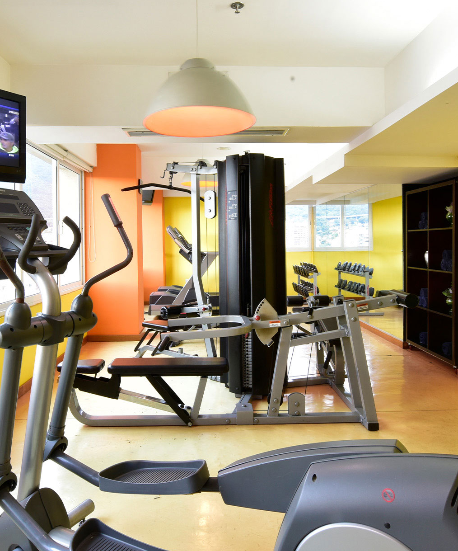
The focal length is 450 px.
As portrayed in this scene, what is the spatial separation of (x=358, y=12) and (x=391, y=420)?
2.99m

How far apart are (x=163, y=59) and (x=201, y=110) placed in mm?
1343

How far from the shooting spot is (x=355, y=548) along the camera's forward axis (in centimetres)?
99

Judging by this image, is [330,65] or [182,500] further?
[330,65]

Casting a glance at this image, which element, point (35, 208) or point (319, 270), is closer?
point (35, 208)

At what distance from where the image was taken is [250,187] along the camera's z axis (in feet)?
13.4

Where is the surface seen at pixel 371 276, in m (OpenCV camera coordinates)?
(2.13, 0.00, 6.86)

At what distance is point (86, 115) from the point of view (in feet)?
12.5

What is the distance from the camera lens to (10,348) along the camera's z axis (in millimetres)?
1641

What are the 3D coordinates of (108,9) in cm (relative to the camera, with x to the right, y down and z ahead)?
(-81, -179, 290)

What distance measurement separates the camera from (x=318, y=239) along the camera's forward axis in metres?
9.52

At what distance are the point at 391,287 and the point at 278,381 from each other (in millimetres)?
3445

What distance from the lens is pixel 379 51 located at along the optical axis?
3645 mm

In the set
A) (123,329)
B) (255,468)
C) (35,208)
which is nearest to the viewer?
(255,468)

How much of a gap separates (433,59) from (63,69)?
2.98 metres

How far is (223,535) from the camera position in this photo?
7.27 feet

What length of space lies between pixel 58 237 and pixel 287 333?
3.30 meters

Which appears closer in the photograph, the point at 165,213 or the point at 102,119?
the point at 102,119

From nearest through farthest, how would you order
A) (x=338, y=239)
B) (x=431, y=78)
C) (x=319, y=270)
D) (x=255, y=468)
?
(x=255, y=468) → (x=431, y=78) → (x=338, y=239) → (x=319, y=270)

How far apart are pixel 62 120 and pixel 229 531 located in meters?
3.35

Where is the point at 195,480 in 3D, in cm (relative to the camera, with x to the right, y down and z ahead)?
(-11, 67, 154)

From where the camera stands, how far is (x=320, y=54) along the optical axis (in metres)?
3.66

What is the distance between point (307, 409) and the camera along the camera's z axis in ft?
12.8
